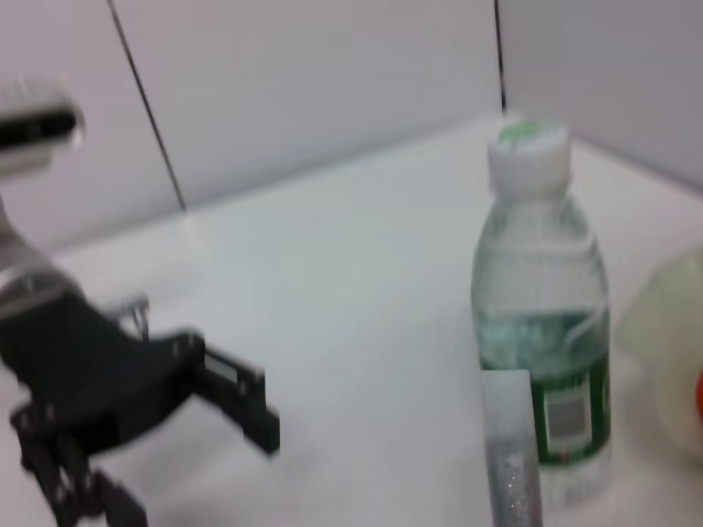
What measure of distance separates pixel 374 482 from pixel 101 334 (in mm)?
167

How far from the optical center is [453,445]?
1.266 feet

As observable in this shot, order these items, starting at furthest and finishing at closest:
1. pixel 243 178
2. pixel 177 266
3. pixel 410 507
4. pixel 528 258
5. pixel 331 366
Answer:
pixel 243 178
pixel 177 266
pixel 331 366
pixel 410 507
pixel 528 258

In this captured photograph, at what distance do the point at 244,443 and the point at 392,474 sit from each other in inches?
4.08

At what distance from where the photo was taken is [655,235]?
54.8 cm

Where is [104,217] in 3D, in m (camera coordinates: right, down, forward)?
(-0.282, -0.053, 0.745)

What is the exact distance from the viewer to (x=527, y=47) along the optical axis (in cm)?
71.4

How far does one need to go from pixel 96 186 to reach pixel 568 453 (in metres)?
0.59

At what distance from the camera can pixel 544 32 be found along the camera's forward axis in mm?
677

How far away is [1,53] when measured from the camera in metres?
0.65

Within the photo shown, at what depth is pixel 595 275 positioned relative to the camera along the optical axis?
28.3 centimetres

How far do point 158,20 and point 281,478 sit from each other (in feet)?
1.62

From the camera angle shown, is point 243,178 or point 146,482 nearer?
point 146,482

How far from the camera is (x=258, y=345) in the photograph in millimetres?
520

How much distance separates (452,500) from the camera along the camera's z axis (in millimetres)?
351

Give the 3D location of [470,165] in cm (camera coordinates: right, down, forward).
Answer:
(12.9, -11.6, 76.8)

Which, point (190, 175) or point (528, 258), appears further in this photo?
point (190, 175)

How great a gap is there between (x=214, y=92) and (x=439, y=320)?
15.00 inches

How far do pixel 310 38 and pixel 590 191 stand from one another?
0.33 metres

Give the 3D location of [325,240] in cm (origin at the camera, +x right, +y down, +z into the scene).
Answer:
(-3.3, -2.4, 66.6)

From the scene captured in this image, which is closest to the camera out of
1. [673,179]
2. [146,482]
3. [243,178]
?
[146,482]

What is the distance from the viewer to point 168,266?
0.69 metres

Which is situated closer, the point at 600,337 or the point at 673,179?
the point at 600,337
